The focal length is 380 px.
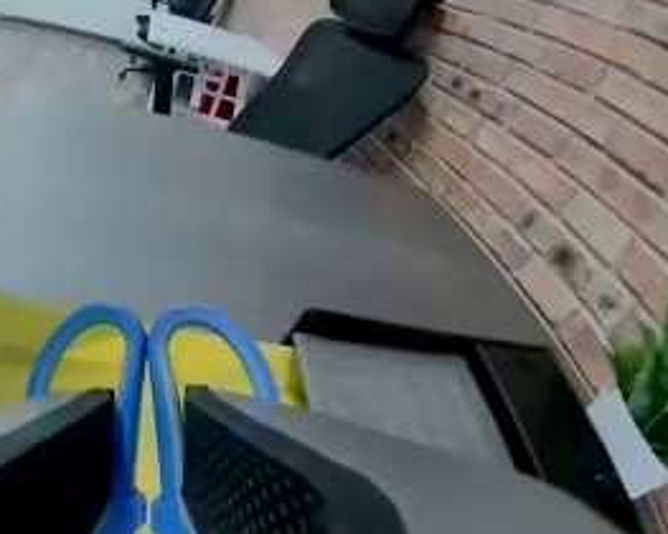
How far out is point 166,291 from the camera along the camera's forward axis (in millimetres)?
276

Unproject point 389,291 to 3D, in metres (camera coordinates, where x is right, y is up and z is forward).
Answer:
(0.060, -0.026, 0.451)

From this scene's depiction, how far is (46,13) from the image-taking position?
2.604m

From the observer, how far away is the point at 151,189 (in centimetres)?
36.0

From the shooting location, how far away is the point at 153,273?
28.1 cm

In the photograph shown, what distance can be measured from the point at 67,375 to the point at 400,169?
0.854 m

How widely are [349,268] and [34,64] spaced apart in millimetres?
3037

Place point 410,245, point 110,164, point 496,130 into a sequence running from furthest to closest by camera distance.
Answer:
point 496,130 → point 410,245 → point 110,164

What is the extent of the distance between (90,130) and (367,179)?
0.476 m

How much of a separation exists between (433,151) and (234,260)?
0.629 m

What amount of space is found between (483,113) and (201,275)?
2.168ft

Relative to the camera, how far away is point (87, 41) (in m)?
2.877

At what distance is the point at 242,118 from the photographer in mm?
1086

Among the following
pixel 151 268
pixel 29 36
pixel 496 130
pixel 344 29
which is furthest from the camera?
pixel 29 36

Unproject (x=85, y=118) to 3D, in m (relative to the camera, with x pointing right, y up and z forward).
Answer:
(-0.306, 0.191, 0.394)

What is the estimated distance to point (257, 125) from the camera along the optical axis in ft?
3.350

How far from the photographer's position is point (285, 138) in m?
0.931

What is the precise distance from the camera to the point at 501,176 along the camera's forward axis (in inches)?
28.03

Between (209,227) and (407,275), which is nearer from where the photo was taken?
(209,227)

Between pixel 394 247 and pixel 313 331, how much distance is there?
12.74 inches

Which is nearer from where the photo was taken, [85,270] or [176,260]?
[85,270]

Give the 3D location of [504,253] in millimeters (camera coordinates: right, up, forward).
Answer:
(286, 18, 694)

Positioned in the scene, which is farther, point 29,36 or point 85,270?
point 29,36
